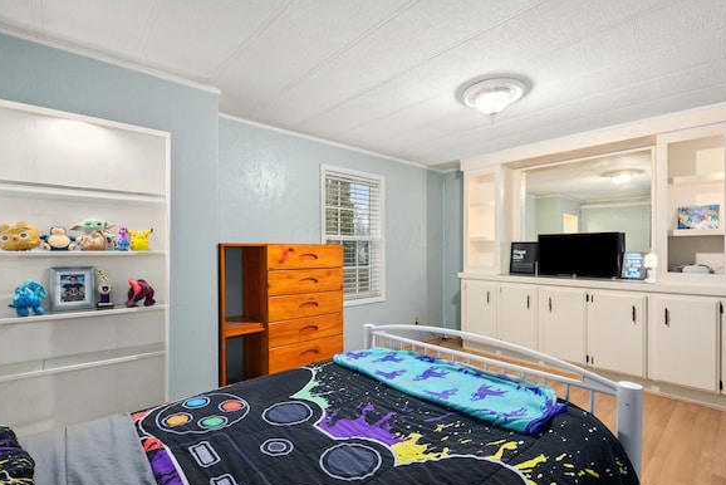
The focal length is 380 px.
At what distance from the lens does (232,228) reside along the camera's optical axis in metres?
3.36

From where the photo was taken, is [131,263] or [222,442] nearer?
[222,442]

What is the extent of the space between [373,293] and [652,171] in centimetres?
301

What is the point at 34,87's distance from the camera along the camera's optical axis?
6.81 ft

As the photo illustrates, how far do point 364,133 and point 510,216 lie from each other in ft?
6.61

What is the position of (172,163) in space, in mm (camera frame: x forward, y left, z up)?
(2532, 1265, 523)

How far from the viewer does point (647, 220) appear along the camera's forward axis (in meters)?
3.46

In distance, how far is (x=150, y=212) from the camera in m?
2.45

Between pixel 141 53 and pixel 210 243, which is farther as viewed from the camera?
pixel 210 243

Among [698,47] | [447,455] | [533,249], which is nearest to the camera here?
[447,455]

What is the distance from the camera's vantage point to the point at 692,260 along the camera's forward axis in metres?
3.22

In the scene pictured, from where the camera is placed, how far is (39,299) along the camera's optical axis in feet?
6.65

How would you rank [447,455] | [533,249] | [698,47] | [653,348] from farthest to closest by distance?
[533,249] → [653,348] → [698,47] → [447,455]

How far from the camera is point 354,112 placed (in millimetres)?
3138

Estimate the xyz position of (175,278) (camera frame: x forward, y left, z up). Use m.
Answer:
(2.55, 1.25, -0.24)

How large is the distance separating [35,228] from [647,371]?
452 cm

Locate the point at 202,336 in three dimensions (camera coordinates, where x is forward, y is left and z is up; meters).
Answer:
(2.66, 1.11, -0.65)

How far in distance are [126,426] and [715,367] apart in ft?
12.6

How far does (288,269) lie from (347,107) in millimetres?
1401

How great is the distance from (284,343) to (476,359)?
1663mm

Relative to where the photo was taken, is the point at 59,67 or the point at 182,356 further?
the point at 182,356

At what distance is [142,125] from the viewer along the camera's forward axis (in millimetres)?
2412

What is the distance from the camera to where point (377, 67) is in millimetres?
2348
